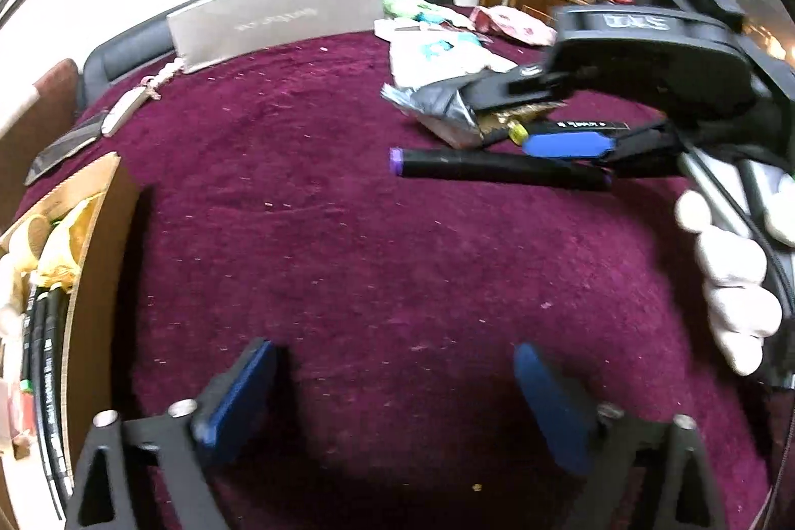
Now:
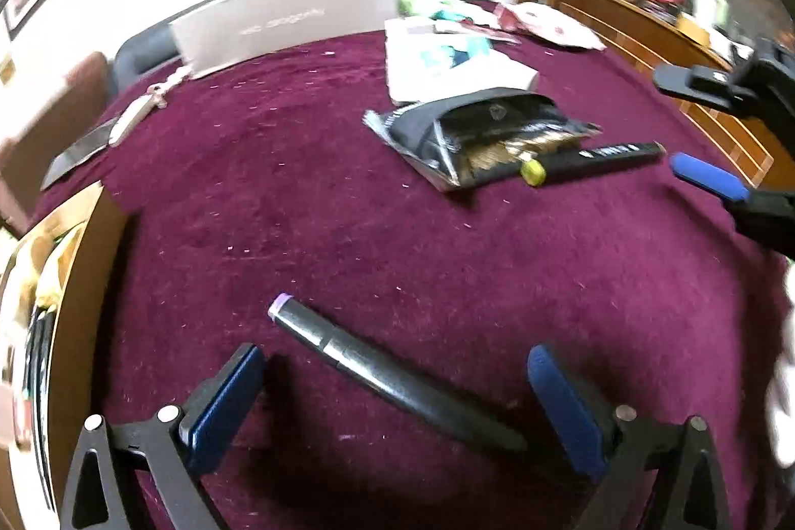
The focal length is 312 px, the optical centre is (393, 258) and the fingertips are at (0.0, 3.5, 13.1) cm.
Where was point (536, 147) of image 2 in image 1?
[519, 117]
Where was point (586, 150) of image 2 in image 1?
[562, 122]
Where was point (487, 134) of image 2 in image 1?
[492, 104]
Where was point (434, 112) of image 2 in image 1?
[451, 85]
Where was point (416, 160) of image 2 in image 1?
[443, 121]
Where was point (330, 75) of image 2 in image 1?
[330, 67]
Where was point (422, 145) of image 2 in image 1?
[448, 110]
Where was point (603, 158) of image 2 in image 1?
[575, 127]
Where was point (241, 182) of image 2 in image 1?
[268, 152]
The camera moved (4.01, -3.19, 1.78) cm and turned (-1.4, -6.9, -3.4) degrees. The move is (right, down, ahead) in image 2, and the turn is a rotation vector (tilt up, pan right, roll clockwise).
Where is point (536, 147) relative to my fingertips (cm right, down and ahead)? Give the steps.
Same point in image 1: (519, 117)
Lens distortion: too large to triangulate
Estimated depth ≈ 15.4 cm
Right of the camera ≈ 8.0 cm
Down from the camera ≈ -6.2 cm
From the fingertips = (right, down, depth) − fingertips = (8.0, -6.2, 15.4) − (0.0, 3.5, 13.1) = (8.0, -9.7, 2.3) cm
If I closed now, would that point be between the fingertips? no
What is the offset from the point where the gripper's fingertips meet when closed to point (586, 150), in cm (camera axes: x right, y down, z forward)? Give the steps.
Same point in image 1: (562, 122)
Lens distortion: too large to triangulate
Estimated depth ≈ 15.9 cm
Right of the camera ≈ 12.1 cm
Down from the camera ≈ -6.7 cm
From the fingertips = (right, down, depth) − fingertips = (12.1, -6.7, 15.9) − (0.0, 3.5, 13.1) = (12.1, -10.2, 2.8) cm
If I closed now, would that point be between the fingertips? no
